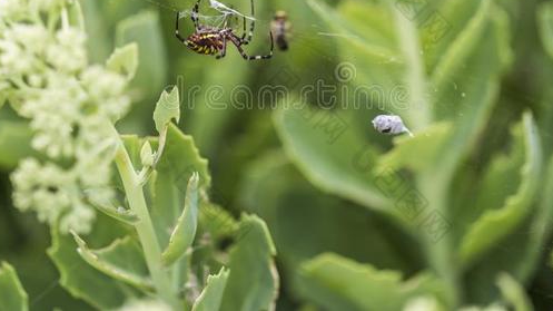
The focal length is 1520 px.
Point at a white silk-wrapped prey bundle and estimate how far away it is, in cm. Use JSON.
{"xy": [389, 125], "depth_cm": 42.6}
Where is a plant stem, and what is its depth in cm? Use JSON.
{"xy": [145, 226], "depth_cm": 39.3}
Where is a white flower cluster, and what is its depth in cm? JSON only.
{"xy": [50, 95], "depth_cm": 36.3}
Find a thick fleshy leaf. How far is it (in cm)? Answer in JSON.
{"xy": [549, 198], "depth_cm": 46.9}
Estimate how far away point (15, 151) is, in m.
0.51
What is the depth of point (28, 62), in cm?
36.8
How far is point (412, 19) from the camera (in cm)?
46.3
